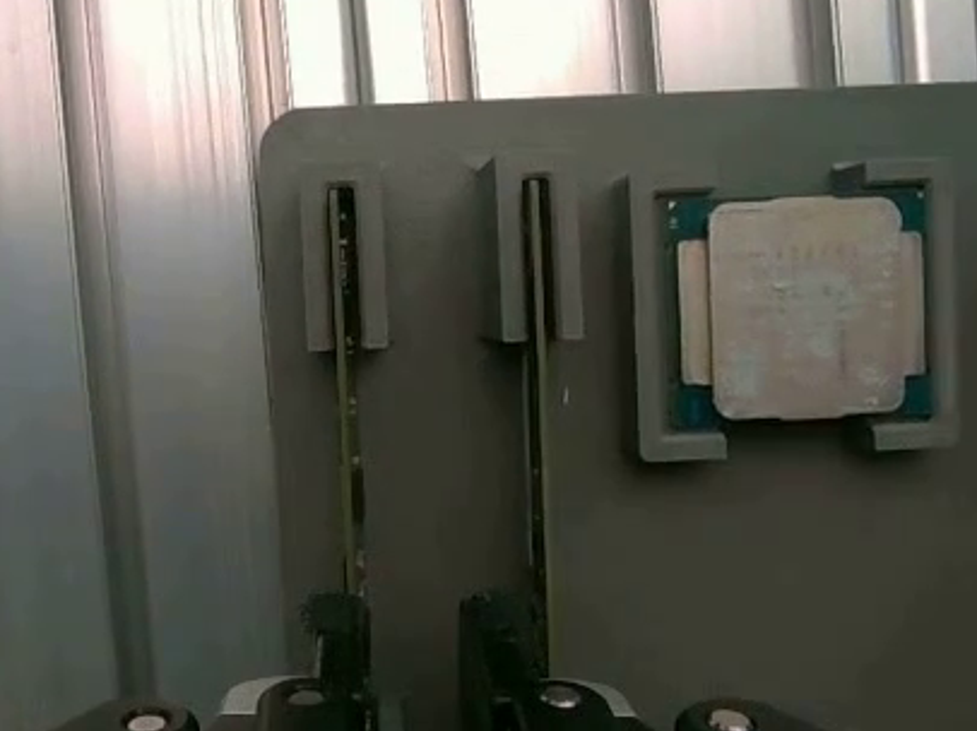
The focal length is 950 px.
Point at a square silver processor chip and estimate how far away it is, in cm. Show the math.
Position in the image: (807, 280)
Endpoints: (814, 198), (814, 417)
Span in pixels = 417 - 198 = 219 px
True span ~ 4.3 cm
Distance = focal length * true span / span in pixels = 950 * 4.3 / 219 = 18.7 cm
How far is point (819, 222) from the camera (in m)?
0.184
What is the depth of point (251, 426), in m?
0.204
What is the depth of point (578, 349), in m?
0.197
